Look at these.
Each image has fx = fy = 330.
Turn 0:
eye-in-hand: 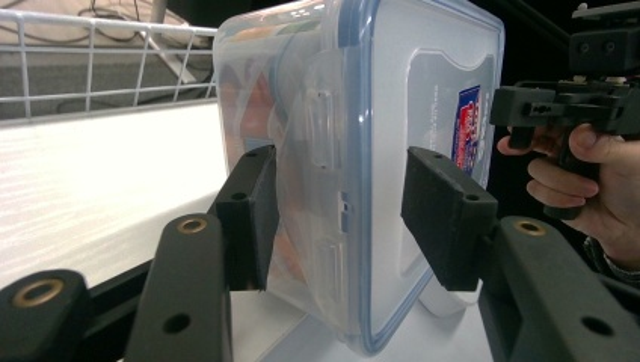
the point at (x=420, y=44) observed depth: 14.0 centimeters.
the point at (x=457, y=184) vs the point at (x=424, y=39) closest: The point at (x=457, y=184).
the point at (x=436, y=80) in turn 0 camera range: 17.1 centimeters.
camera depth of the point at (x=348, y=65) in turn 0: 9.8 centimeters.
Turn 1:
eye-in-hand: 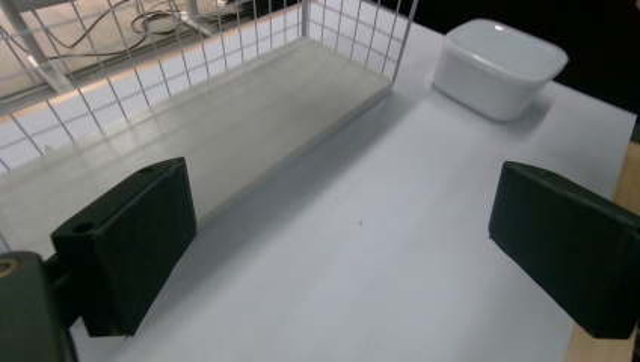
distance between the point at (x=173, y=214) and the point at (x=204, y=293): 17.2 centimeters.
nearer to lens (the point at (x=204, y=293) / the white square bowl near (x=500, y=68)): The point at (x=204, y=293).
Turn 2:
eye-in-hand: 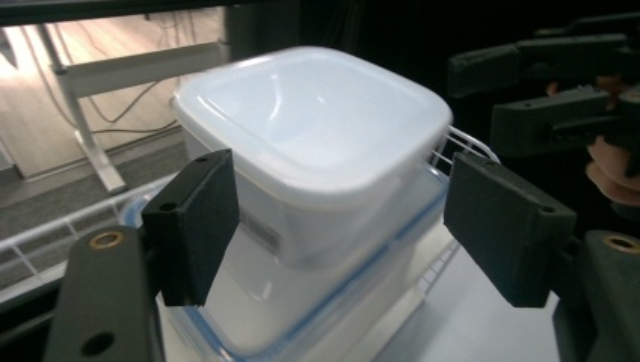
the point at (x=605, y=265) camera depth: 6.1 centimeters.
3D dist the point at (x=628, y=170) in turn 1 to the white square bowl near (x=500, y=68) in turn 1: 19.3 centimeters.
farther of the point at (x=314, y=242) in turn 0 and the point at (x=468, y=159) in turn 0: The point at (x=468, y=159) in turn 0.
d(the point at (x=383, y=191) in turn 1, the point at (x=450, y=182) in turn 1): 7.1 centimeters.
